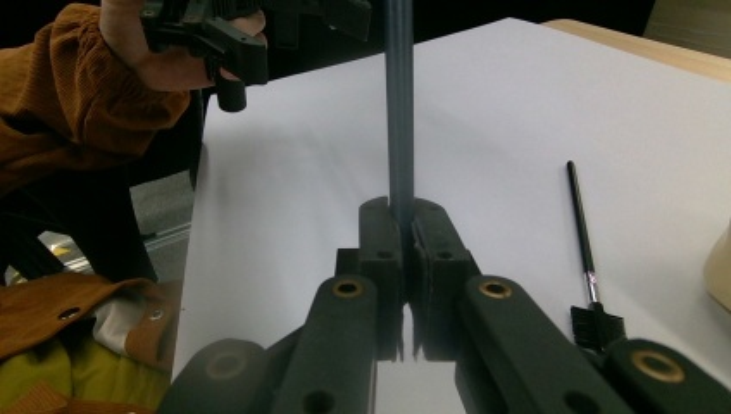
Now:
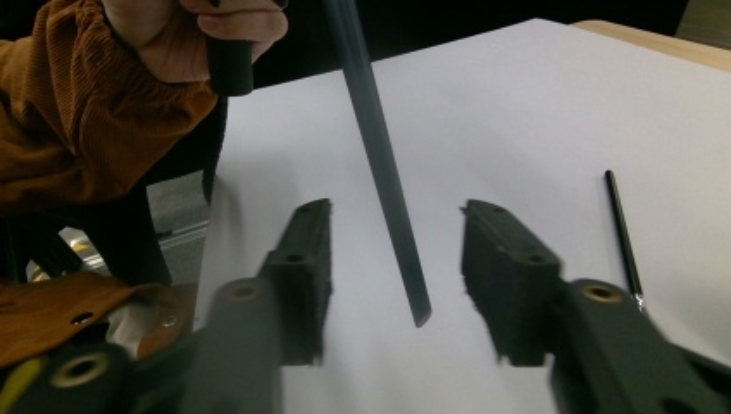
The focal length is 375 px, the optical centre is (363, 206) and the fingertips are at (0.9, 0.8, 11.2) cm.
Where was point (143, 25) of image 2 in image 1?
[131, 43]
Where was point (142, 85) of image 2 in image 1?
[133, 90]
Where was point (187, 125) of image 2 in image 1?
[166, 121]
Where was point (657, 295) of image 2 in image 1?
[608, 272]
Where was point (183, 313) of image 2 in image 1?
[169, 307]
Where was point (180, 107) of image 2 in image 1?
[161, 107]
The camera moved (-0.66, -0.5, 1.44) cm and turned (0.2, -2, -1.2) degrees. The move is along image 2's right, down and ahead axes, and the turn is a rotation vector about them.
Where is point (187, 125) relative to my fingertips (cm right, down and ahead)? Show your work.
Match in image 1: (166, 121)
Lens distortion: small
Without the rotation = (166, 121) rotated by (-0.2, 2, 1.2) degrees = (184, 120)
Parallax in y = 120 − 125 = -5 px, too small to triangulate
Depth ≈ 24.9 cm
Right of the camera ≈ -11.8 cm
Down from the camera ≈ -5.5 cm
From the fingertips = (right, down, depth) − fingertips = (-11.8, -5.5, 24.9) − (0.9, 0.8, 11.2) = (-12.7, -6.3, 13.7) cm
If I closed now, would that point be between the fingertips? no
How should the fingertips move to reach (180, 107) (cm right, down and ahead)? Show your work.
Match in image 1: (161, 107)
Lens distortion: small
Without the rotation = (161, 107) rotated by (-0.2, 2, 1.2) degrees = (180, 106)
Parallax in y = 106 − 107 = -1 px, too small to triangulate
Depth ≈ 24.2 cm
Right of the camera = (x − centre x) × depth ÷ focal length = (180 − 363) × 24.2 ÷ 375 = -11.8 cm
Down from the camera = (y − centre y) × depth ÷ focal length = (107 − 206) × 24.2 ÷ 375 = -6.4 cm
From the fingertips = (right, down, depth) − fingertips = (-11.8, -6.4, 24.2) − (0.9, 0.8, 11.2) = (-12.7, -7.2, 13.0) cm
If I closed now, would that point be between the fingertips? no
